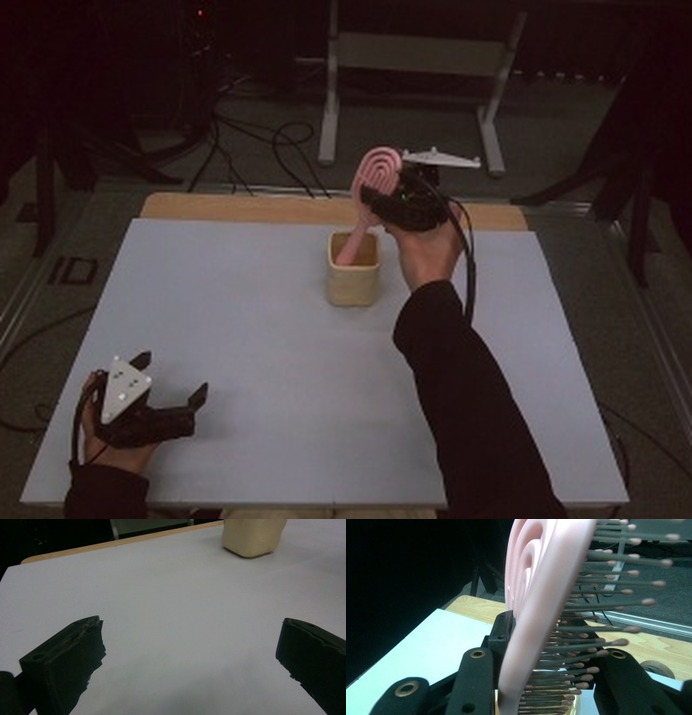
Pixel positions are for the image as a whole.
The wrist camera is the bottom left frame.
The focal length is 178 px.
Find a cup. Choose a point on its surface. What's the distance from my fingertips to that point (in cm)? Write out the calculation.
Where the fingertips would meet: at (188, 628), depth ≈ 11.4 cm
Cup: at (252, 538), depth ≈ 28.4 cm
Ahead = object depth − fingertip depth = 28.4 − 11.4 = 17.0 cm
Right of the fingertips ≈ 11.8 cm
Down from the fingertips ≈ -13.5 cm
Straight-line distance = √(ahead² + right² + down²) = √(17.0² + 11.8² + (-13.5)²) = 24.7 cm
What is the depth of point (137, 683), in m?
0.151
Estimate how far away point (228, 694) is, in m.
0.141
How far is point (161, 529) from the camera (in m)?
1.750
